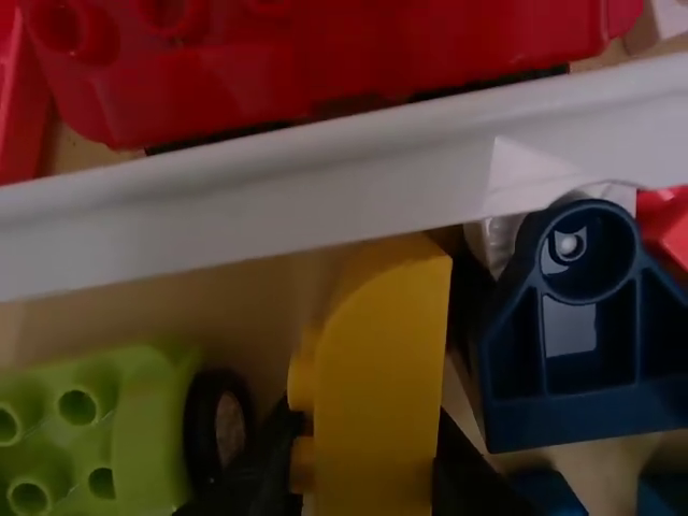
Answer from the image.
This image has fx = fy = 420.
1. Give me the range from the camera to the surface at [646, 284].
0.060 m
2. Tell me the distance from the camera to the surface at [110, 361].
0.082 m
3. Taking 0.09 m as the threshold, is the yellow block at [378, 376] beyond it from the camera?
no
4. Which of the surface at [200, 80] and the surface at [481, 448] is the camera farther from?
the surface at [481, 448]
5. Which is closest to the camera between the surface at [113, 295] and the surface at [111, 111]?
the surface at [111, 111]
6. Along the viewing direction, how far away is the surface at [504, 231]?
0.061 m
